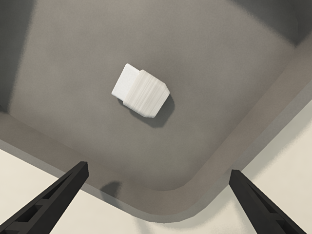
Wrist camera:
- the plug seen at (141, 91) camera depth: 9.6 cm
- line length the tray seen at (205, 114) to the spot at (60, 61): 10.9 cm
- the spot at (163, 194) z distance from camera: 12.8 cm
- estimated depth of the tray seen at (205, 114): 10.7 cm
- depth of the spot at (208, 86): 10.1 cm
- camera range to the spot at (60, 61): 10.3 cm
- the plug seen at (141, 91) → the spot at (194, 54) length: 4.2 cm
